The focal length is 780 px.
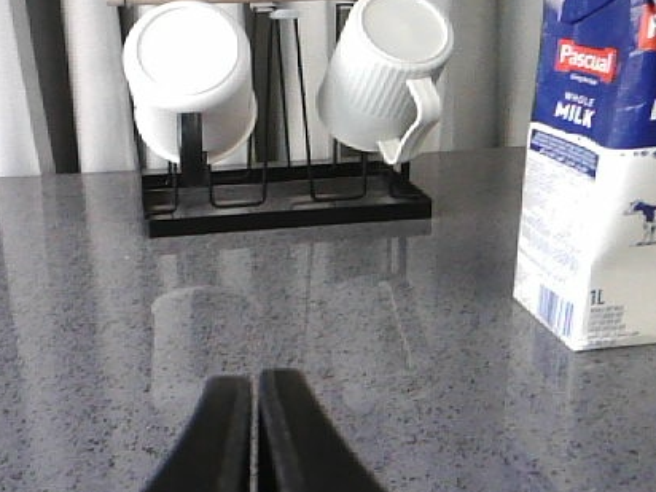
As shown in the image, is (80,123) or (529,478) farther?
(80,123)

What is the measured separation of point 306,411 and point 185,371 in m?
0.317

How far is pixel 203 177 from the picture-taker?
54.7 centimetres

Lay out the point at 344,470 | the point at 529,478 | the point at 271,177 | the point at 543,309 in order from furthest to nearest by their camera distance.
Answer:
the point at 271,177 → the point at 543,309 → the point at 529,478 → the point at 344,470

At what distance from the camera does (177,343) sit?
0.432 meters

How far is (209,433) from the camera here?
93 millimetres

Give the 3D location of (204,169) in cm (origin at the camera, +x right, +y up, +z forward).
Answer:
(-8.7, 5.4, 54.5)

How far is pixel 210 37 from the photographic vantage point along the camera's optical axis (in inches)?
20.85

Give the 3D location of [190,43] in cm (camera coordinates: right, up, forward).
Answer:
(-9.5, 13.9, 52.9)

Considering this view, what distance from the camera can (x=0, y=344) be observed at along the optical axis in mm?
430

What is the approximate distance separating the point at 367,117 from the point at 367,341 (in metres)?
0.205

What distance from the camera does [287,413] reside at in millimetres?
97

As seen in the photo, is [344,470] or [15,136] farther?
[15,136]

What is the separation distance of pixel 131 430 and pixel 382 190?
36.5 centimetres

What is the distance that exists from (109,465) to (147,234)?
0.920ft

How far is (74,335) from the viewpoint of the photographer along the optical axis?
1.442ft

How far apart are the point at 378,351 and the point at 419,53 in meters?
0.224

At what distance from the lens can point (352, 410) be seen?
1.220 feet

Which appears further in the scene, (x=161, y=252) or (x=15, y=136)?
(x=15, y=136)

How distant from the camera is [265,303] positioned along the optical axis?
47.9cm

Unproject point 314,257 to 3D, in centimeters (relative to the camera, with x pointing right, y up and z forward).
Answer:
(-1.0, -0.8, 54.5)

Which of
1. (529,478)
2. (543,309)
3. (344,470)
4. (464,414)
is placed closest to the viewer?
(344,470)

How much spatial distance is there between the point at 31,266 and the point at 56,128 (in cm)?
26.8
